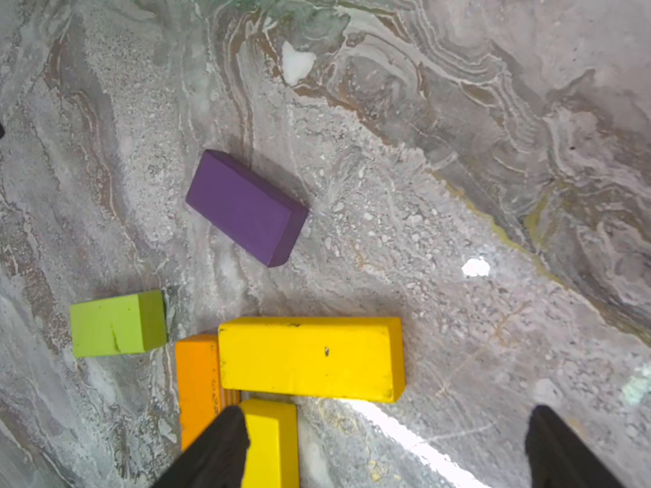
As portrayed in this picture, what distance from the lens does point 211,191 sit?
0.206m

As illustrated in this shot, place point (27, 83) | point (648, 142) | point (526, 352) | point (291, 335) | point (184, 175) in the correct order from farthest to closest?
point (27, 83), point (184, 175), point (291, 335), point (526, 352), point (648, 142)

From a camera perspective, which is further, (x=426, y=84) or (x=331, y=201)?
(x=331, y=201)

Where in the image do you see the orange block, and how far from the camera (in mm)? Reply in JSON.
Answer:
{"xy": [198, 383], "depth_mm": 219}

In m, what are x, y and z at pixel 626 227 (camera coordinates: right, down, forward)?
(0.109, -0.006, 0.129)

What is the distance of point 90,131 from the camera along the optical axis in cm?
27.3

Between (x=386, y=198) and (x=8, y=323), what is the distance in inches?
11.94

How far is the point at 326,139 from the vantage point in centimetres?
18.8

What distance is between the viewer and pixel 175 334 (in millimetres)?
245

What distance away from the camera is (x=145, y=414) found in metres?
0.260

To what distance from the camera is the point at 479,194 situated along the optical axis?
15.4cm

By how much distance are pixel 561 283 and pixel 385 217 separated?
7.6 cm

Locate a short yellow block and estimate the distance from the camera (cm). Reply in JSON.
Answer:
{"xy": [268, 474], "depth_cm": 19.9}

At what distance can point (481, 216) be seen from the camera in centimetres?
15.4

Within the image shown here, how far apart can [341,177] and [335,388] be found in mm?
88

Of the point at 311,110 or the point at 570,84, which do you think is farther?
the point at 311,110

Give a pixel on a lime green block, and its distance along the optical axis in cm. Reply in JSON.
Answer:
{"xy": [117, 325], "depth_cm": 24.5}

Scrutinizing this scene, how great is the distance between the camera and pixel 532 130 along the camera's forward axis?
0.466ft

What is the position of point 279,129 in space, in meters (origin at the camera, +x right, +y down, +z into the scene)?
(-0.022, -0.055, 0.202)

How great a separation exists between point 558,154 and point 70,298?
30.2 centimetres
